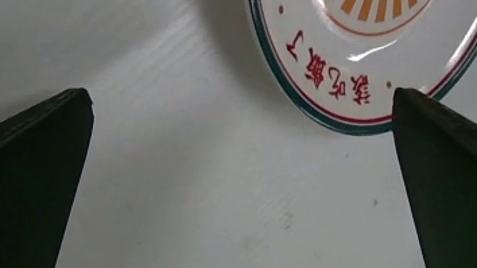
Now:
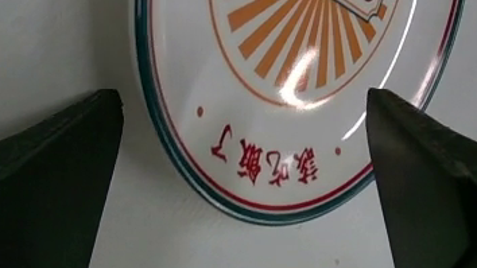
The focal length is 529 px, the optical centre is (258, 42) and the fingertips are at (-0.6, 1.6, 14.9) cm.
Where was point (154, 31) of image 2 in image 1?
out of view
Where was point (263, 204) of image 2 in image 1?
[323, 107]
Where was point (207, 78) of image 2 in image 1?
out of view
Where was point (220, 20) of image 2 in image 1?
out of view
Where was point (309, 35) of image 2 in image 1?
out of view
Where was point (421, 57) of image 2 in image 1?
[465, 19]
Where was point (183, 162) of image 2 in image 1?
[267, 44]
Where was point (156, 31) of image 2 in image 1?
out of view
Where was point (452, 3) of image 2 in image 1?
out of view
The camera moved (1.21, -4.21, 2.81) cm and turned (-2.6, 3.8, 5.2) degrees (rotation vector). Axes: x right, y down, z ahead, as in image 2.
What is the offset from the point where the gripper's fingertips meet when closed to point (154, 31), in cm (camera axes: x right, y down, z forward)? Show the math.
Same point in image 1: out of view, so can't triangulate
Depth by eye ≈ 14.1 cm
Right of the camera = (x - centre x) × depth / focal length = (154 - 258) × 14.1 / 529 = -2.8 cm
Down from the camera = (y - centre y) × depth / focal length = (31 - 42) × 14.1 / 529 = -0.3 cm
Offset = (right, down, depth) - fingertips = (-2.8, -0.3, 14.1) - (-0.6, 1.6, 14.9) = (-2.2, -1.9, -0.8) cm
Is that point where the fingertips would close? no
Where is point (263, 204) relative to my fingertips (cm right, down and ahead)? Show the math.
Same point in image 1: (323, 107)
Lens distortion: small
With the camera's turn undone = (323, 107) rotated by (2.6, -3.8, -5.2) degrees = (292, 78)
Disparity in y = 78 - 204 = -126 px
Pixels from centre = 78 - 42 = 36 px
Depth = (focal length × move down - pixels from centre × move ahead) / disparity = (529 × (-4.21) - 36 × 2.81) / (-126) = (-2227.09 - 101.16) / (-126) = -2328.25 / (-126) = 18.5 cm
Right of the camera = (x - centre x) × depth / focal length = (263 - 258) × 18.5 / 529 = 0.2 cm
Down from the camera = (y - centre y) × depth / focal length = (204 - 42) × 18.5 / 529 = 5.7 cm
Offset = (right, down, depth) - fingertips = (0.2, 5.7, 18.5) - (-0.6, 1.6, 14.9) = (0.8, 4.1, 3.6) cm
Is that point where the fingertips would close? no
